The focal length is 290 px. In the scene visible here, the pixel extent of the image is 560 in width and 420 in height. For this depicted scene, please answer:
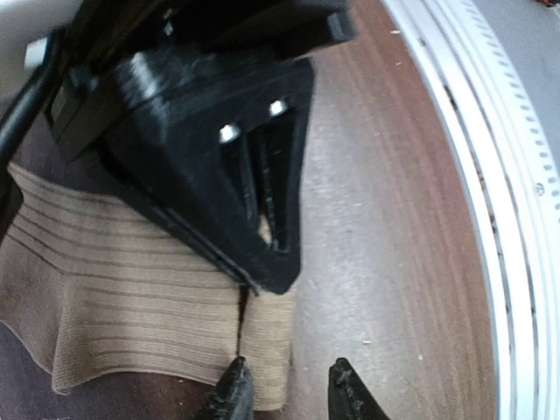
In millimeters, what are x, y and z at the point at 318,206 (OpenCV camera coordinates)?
(14, -6, 134)

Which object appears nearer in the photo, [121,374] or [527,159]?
[121,374]

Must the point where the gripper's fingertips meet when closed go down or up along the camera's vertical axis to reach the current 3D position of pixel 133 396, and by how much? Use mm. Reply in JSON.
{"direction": "down", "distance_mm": 25}

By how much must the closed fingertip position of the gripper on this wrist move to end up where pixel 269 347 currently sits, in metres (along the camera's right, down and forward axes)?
(-0.008, -0.002, 0.016)

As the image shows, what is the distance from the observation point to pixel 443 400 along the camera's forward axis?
0.126m

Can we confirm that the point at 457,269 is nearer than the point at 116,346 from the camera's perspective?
No

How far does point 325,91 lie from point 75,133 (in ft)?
0.404

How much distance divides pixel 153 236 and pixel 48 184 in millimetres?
64

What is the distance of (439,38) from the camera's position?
0.593 ft

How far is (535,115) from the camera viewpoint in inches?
7.39

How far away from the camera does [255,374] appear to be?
0.349 ft

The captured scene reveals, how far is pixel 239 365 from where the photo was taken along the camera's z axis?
8.4cm

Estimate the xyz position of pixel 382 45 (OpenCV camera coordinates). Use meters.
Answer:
(0.063, -0.114, 0.166)

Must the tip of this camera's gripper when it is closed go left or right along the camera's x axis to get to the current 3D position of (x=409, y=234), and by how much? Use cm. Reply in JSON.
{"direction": "right", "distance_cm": 6.0}

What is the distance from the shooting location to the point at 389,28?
17.2cm

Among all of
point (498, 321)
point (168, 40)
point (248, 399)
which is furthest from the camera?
point (498, 321)

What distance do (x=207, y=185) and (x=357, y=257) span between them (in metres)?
0.089

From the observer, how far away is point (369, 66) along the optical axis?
0.520ft

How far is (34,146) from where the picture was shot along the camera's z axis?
111mm

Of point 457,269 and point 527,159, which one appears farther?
point 527,159

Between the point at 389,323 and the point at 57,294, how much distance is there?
0.510 ft

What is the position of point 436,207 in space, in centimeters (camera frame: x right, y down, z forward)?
(8.1, -0.6, 14.7)

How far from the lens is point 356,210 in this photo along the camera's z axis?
0.137m

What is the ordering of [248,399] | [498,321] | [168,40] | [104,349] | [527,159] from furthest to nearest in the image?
[527,159] → [498,321] → [104,349] → [248,399] → [168,40]

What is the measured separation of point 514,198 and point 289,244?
0.168 m

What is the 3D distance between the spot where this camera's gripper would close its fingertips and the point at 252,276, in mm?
37

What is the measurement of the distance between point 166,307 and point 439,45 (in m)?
0.246
